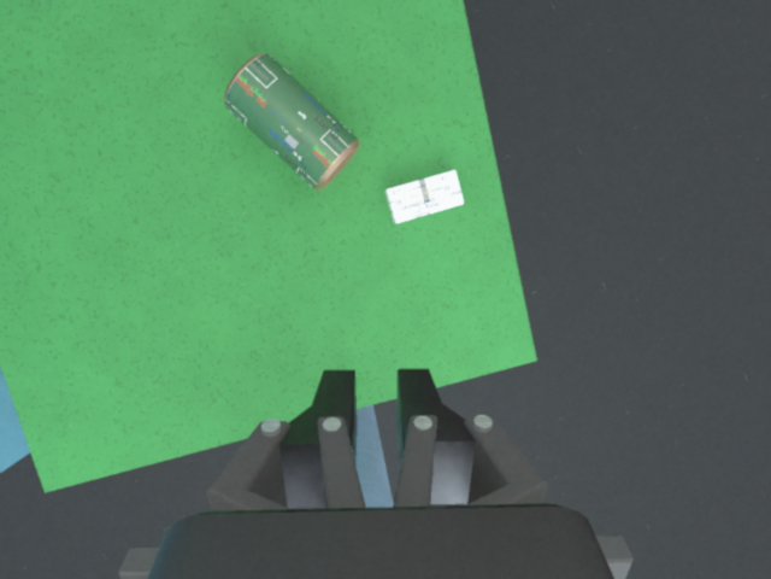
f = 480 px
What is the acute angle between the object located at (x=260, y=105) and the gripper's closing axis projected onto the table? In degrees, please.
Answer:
43
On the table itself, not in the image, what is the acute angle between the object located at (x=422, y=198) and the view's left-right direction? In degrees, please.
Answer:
16
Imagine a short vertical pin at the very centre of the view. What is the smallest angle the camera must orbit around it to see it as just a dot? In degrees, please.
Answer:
8
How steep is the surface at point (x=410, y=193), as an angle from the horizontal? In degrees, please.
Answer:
0
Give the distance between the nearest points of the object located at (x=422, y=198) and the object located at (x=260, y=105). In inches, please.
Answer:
1.9
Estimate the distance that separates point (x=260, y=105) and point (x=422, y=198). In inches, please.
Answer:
7.1
